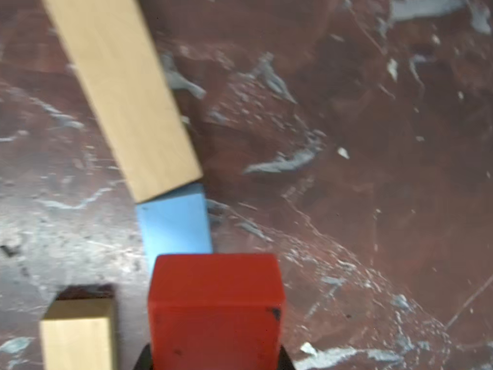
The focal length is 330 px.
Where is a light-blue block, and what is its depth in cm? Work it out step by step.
Location: (175, 215)
Endpoints: (141, 236), (207, 216)
Apparent size = sqrt((207 - 141)**2 + (236 - 216)**2) = 69 px
Physical size ~ 2.9 cm
Depth = focal length * physical size / apparent size = 330 * 2.9 / 69 = 13.9 cm
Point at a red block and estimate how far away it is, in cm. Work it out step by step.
Location: (216, 298)
Endpoints: (152, 357), (277, 357)
Apparent size = 277 - 152 = 125 px
Physical size ~ 2.9 cm
Depth = focal length * physical size / apparent size = 330 * 2.9 / 125 = 7.7 cm
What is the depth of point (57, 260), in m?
0.152
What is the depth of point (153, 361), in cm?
7.8
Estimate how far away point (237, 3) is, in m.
0.134
